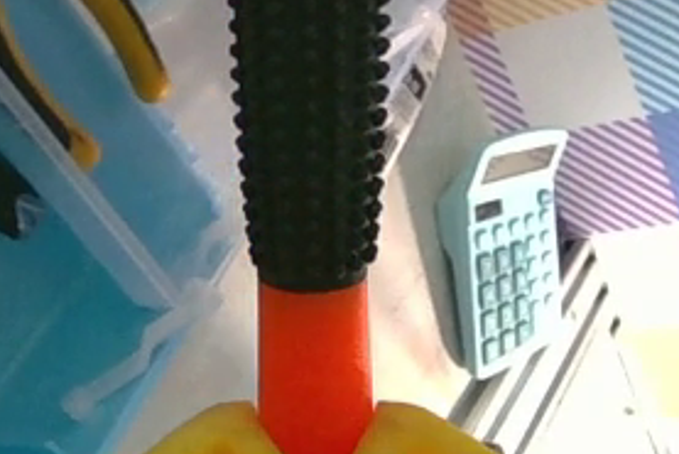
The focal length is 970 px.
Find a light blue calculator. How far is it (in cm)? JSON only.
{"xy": [513, 244], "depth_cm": 61.0}
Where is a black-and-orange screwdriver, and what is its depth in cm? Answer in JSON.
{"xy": [307, 6], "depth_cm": 7.6}
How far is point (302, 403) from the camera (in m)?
0.083
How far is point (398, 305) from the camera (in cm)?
54.0
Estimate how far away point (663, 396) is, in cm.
77.6
